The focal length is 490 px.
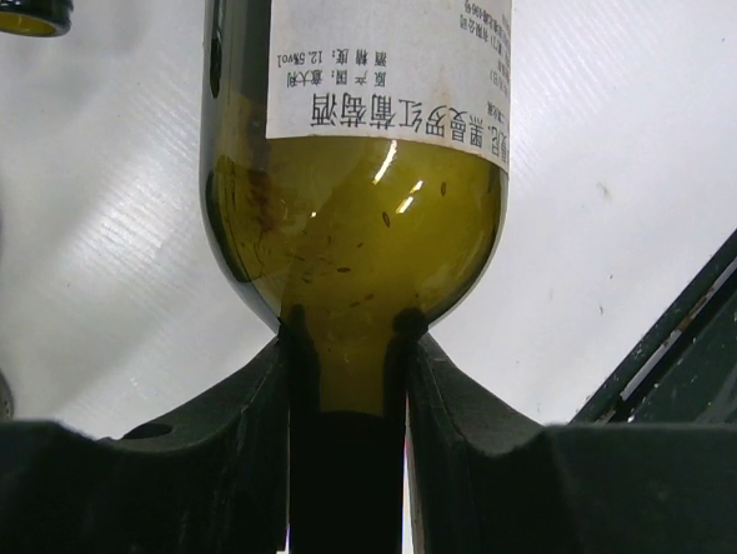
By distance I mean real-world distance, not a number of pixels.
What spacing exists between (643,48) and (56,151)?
280 millimetres

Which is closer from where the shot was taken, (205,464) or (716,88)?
(205,464)

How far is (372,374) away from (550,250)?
17.7 cm

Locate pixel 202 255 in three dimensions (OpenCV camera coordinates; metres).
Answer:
(-0.072, -0.009, 0.215)

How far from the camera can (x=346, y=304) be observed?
10.5cm

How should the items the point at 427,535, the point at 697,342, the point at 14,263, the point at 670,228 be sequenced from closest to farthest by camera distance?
the point at 427,535 < the point at 14,263 < the point at 670,228 < the point at 697,342

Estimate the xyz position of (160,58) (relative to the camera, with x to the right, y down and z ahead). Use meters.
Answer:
(-0.083, -0.087, 0.196)

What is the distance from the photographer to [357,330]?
0.358 feet

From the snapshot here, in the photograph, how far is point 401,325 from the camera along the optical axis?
0.112 m

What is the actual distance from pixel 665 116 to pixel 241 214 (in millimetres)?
255

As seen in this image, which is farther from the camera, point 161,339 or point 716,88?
point 716,88

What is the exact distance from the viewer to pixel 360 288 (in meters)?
0.104

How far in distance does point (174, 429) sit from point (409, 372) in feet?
0.196

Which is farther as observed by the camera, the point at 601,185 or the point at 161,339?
the point at 601,185

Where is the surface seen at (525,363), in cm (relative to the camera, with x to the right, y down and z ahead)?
(8.7, 4.8, 26.8)

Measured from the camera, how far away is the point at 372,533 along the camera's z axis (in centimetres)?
11.5

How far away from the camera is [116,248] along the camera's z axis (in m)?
0.206

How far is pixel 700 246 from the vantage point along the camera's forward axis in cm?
28.3

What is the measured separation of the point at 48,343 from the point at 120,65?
11.8 centimetres

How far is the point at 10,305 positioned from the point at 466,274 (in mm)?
190

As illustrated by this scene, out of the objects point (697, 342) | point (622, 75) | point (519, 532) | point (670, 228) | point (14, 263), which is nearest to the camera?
point (519, 532)

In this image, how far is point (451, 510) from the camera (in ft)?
0.232

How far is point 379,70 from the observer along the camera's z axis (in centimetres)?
9.1
